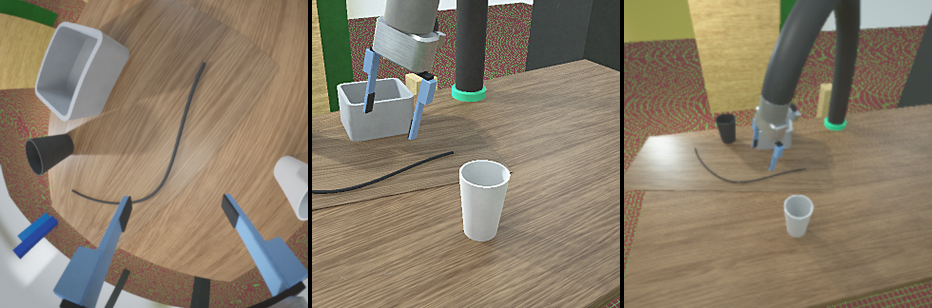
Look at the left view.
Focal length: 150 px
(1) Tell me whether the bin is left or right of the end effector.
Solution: Left
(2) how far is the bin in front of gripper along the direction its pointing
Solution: 5.5 inches
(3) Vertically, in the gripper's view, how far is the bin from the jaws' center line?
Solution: Up: 7.4 inches
